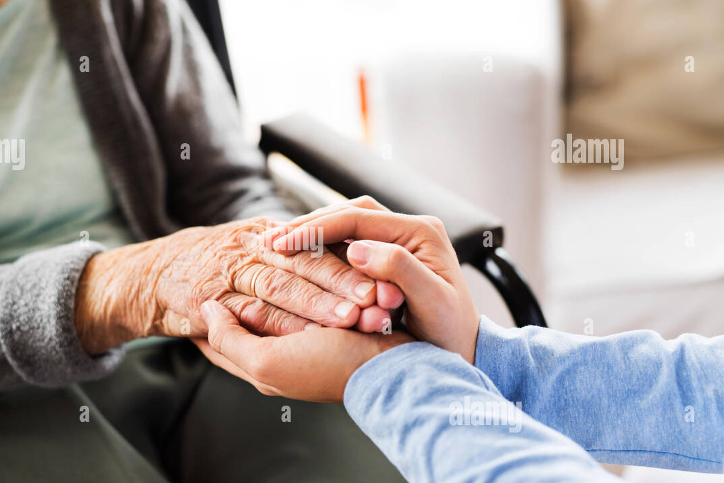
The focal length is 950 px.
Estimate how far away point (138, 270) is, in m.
0.670
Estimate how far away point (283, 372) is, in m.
0.576
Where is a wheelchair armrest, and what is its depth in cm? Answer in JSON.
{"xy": [380, 181], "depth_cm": 70.8}
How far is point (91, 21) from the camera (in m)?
0.772
